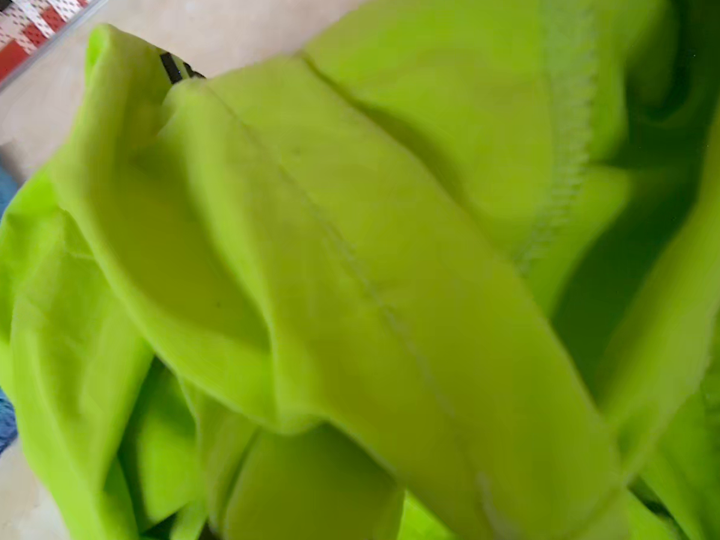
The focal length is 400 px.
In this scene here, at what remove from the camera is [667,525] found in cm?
16.5

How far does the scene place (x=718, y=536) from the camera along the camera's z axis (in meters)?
0.17

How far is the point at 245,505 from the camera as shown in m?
0.07

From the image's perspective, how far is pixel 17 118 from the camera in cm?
35.1

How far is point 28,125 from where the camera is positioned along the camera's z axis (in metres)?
0.34

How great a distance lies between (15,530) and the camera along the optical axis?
10.19 inches

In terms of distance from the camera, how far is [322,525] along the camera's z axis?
0.227 feet

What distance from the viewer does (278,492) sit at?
71mm

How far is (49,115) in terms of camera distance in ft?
1.11
